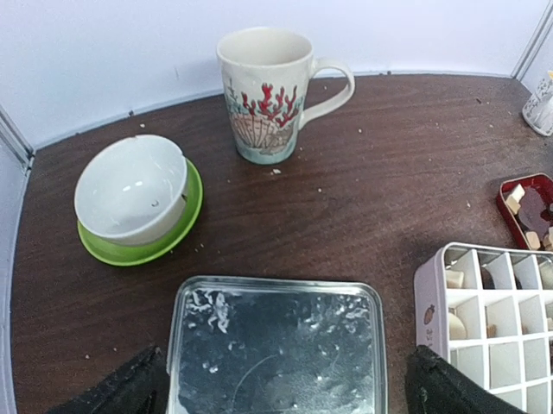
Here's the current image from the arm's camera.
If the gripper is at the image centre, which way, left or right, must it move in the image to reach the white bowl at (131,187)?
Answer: Left
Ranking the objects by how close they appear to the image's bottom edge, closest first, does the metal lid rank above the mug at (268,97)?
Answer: Yes
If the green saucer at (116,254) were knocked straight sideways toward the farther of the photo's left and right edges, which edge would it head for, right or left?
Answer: Right
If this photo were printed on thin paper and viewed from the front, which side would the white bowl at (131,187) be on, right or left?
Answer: Left
